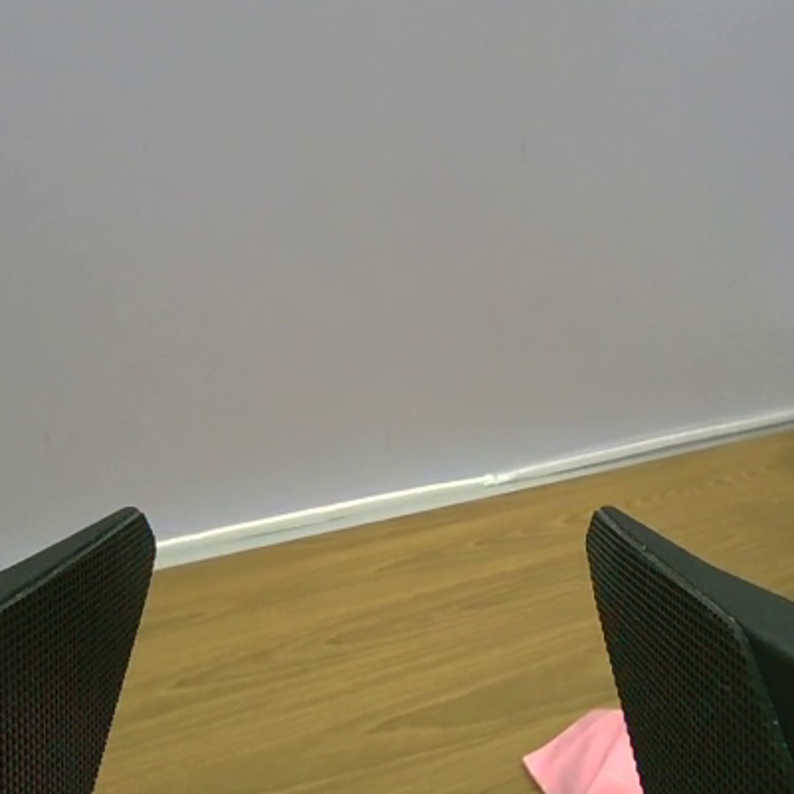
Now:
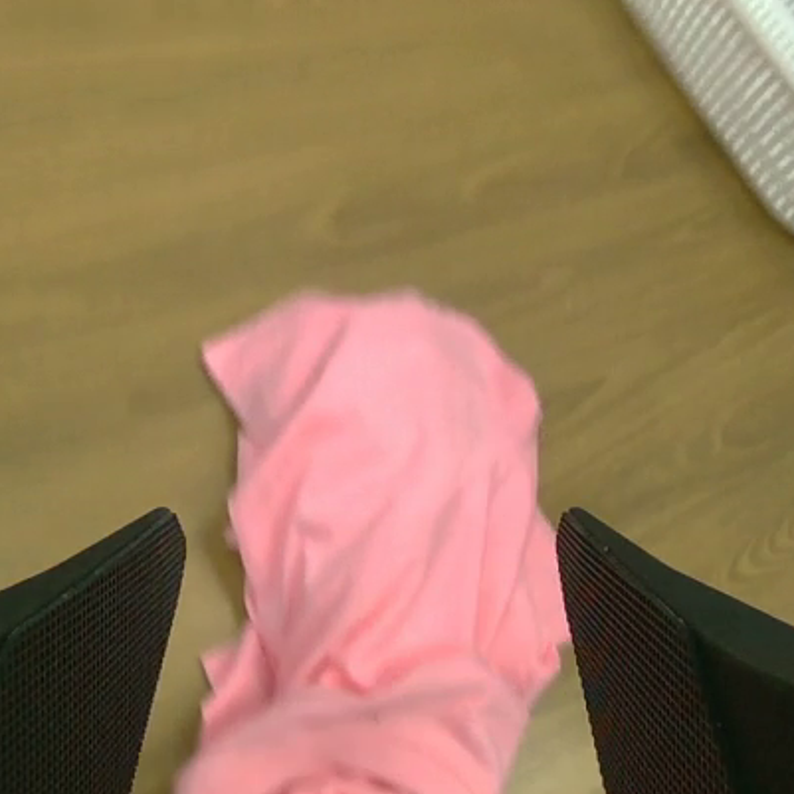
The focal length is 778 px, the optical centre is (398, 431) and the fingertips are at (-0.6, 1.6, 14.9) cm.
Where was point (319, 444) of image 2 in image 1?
out of view
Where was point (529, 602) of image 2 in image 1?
out of view
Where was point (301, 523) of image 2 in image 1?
out of view
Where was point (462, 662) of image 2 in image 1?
out of view
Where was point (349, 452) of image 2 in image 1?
out of view
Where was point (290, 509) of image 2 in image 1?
out of view
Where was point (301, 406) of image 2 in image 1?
[594, 780]
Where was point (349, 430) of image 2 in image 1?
out of view
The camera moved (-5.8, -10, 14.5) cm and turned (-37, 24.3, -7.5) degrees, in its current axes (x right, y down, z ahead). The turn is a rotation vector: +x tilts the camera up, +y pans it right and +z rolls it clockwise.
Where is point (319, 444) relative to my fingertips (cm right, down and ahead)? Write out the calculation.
In image 1: out of view, so can't triangulate
Depth ≈ 33.0 cm
Right of the camera = (x - centre x) · depth / focal length = (319 - 398) · 33.0 / 778 = -3.4 cm
Down from the camera = (y - centre y) · depth / focal length = (444 - 431) · 33.0 / 778 = 0.6 cm
From the fingertips = (right, down, depth) - fingertips = (-3.4, 0.6, 33.0) - (-0.6, 1.6, 14.9) = (-2.8, -1.0, 18.1) cm
Between the fingers? no
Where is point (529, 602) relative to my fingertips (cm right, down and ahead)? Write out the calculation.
In image 1: out of view, so can't triangulate
Depth ≈ 36.6 cm
Right of the camera = (x - centre x) · depth / focal length = (529 - 398) · 36.6 / 778 = 6.2 cm
Down from the camera = (y - centre y) · depth / focal length = (602 - 431) · 36.6 / 778 = 8.0 cm
From the fingertips = (right, down, depth) - fingertips = (6.2, 8.0, 36.6) - (-0.6, 1.6, 14.9) = (6.8, 6.4, 21.7) cm
Between the fingers? no
